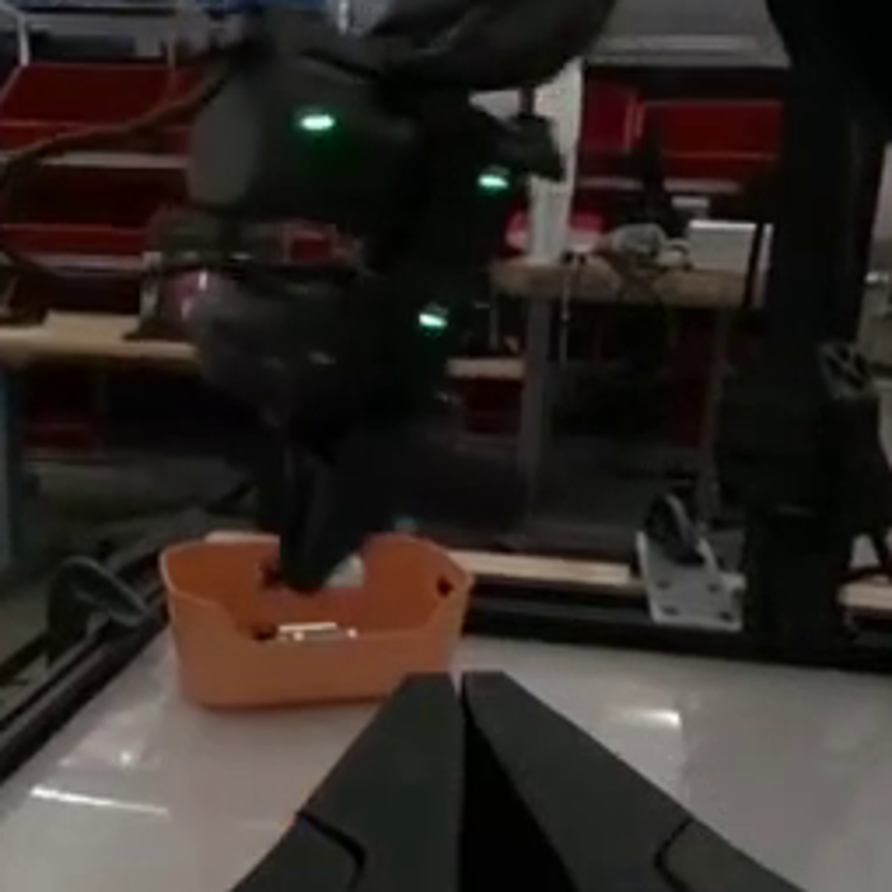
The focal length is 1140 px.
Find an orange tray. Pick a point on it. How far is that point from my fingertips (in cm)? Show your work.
Where the fingertips would meet: pixel (448, 726), depth ≈ 11.0 cm
Orange tray: pixel (253, 669), depth ≈ 55.1 cm
Forward = object depth - fingertip depth = 55.1 - 11.0 = 44.1 cm
Right of the fingertips ≈ -5.4 cm
Down from the fingertips ≈ 5.0 cm
Straight-line distance = sqrt(forward^2 + right^2 + down^2) = sqrt(44.1^2 + (-5.4)^2 + 5.0^2) = 44.7 cm
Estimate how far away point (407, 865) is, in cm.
6.7
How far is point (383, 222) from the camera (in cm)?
42.1
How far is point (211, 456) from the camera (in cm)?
344.6
